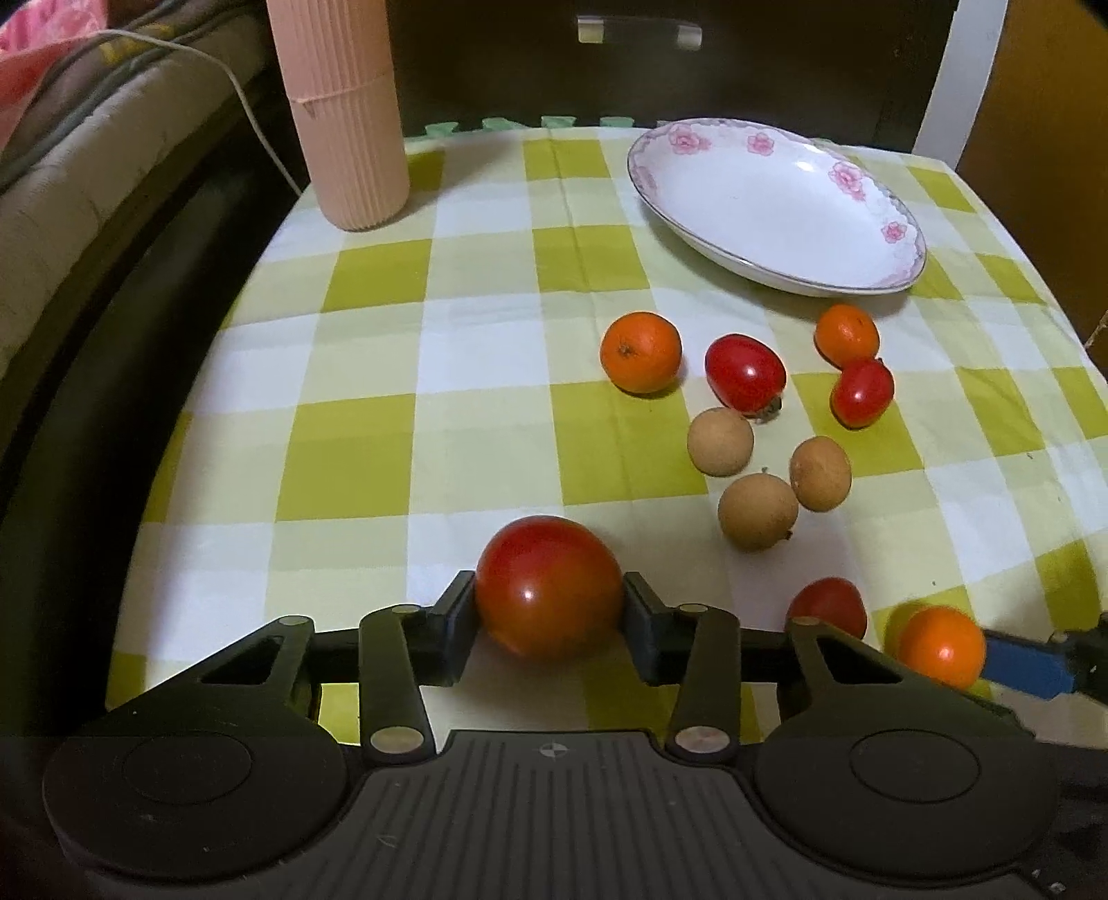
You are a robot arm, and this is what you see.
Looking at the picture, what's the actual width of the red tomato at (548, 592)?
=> 3.9 cm.
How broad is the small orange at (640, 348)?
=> 3.2 cm.
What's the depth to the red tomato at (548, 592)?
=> 12.7 cm.
